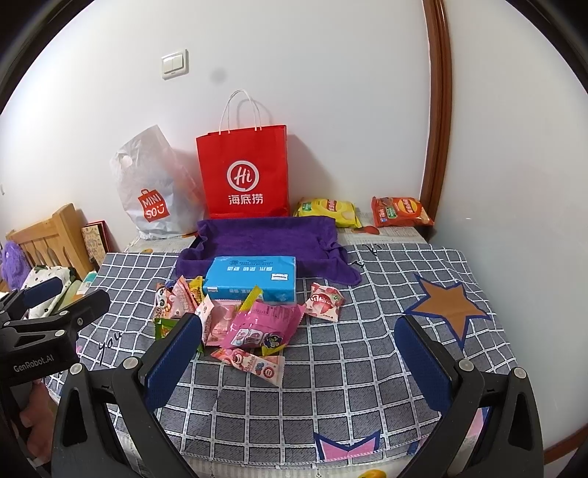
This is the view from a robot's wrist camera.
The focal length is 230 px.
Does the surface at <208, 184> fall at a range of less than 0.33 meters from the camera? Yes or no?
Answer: no
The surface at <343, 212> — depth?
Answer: 0.632 meters
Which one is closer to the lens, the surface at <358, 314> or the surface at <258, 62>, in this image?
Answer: the surface at <358, 314>
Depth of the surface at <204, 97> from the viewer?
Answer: 0.505 meters
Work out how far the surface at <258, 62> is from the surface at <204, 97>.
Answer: 0.186 meters
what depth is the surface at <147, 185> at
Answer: 0.490 meters
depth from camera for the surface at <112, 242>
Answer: 0.758 meters
